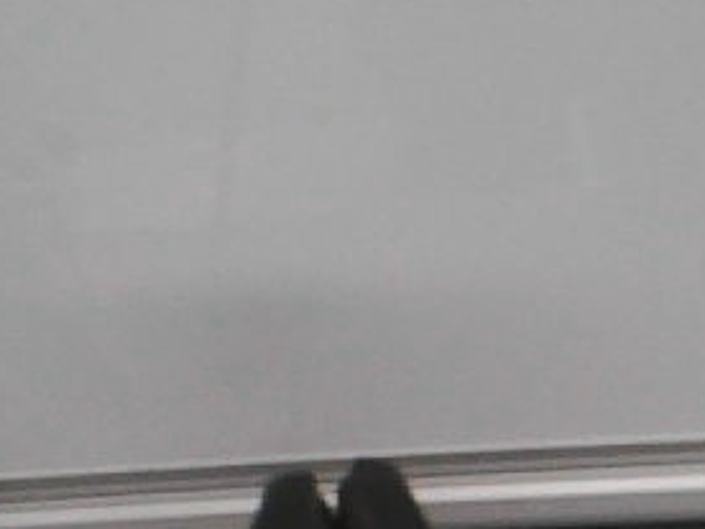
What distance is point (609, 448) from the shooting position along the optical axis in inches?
10.98

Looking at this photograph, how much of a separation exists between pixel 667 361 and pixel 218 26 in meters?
0.116

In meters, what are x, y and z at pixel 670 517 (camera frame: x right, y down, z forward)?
(0.072, 0.057, 0.286)

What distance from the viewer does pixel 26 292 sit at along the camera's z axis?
10.26 inches

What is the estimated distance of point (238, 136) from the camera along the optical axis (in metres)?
0.241

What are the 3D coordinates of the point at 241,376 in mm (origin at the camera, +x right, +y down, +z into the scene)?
(-24, 24, 271)

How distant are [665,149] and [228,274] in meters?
0.090

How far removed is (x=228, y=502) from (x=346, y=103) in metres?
0.103

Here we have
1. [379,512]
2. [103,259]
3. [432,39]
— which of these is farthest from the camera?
[103,259]

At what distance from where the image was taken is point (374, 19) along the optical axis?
0.748ft

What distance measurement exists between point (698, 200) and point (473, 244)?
0.044m

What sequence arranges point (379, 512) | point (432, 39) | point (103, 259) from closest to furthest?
1. point (379, 512)
2. point (432, 39)
3. point (103, 259)

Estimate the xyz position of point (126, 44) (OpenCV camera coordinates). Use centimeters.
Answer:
(-4.2, -4.1, 23.3)

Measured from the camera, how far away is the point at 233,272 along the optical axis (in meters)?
0.257

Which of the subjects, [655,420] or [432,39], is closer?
[432,39]

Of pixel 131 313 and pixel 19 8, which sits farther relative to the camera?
pixel 131 313

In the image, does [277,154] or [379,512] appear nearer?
[379,512]

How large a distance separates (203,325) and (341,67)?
0.215ft

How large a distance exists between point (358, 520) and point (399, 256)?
0.506 ft

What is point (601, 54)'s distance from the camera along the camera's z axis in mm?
230

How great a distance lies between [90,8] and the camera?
230mm

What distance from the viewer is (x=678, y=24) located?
0.742 ft

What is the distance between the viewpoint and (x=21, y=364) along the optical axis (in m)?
0.270
